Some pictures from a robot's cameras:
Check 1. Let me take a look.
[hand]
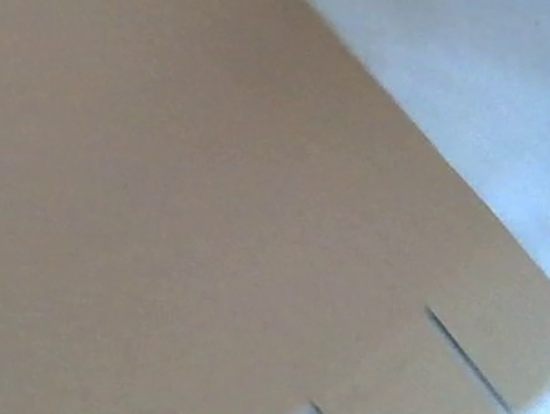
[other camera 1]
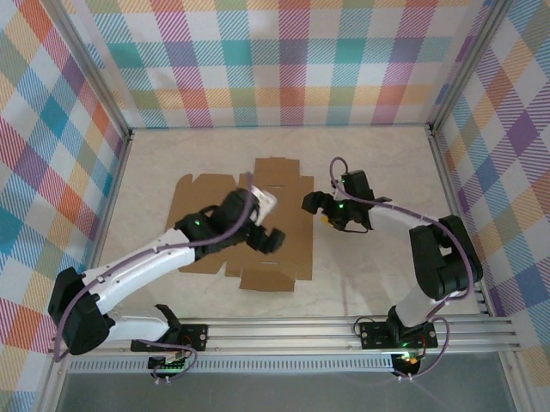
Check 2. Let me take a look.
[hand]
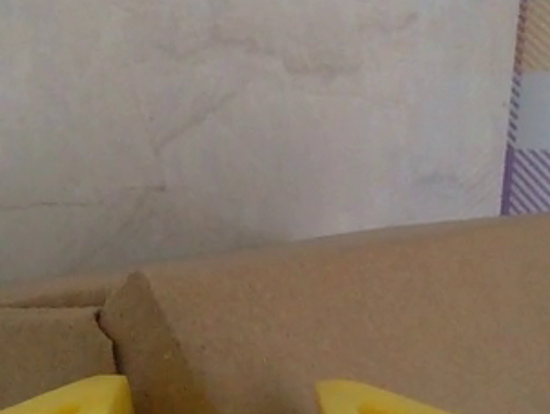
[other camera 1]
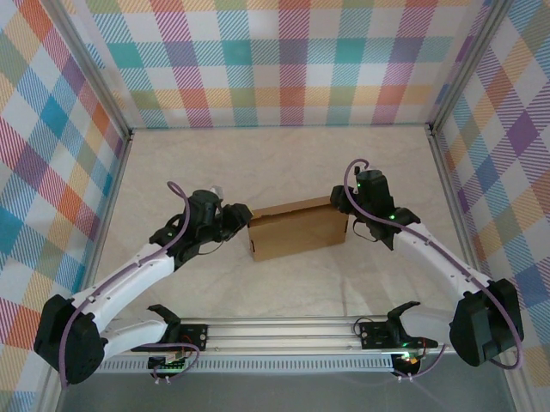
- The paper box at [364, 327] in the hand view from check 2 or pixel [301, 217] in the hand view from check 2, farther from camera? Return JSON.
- {"value": "pixel [301, 217] in the hand view from check 2"}
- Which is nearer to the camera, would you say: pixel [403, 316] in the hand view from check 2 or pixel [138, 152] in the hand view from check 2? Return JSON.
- {"value": "pixel [403, 316] in the hand view from check 2"}
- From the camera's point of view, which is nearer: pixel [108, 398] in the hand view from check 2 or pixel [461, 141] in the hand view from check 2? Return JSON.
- {"value": "pixel [108, 398] in the hand view from check 2"}
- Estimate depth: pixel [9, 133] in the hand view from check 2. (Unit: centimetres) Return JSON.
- {"value_cm": 23.5}
